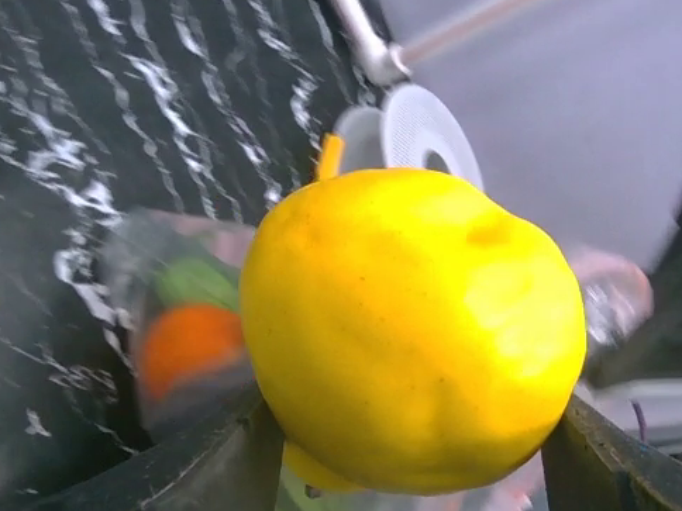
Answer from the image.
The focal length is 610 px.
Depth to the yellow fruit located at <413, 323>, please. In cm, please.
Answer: 10.5 cm
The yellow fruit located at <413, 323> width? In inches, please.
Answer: 2.6 in
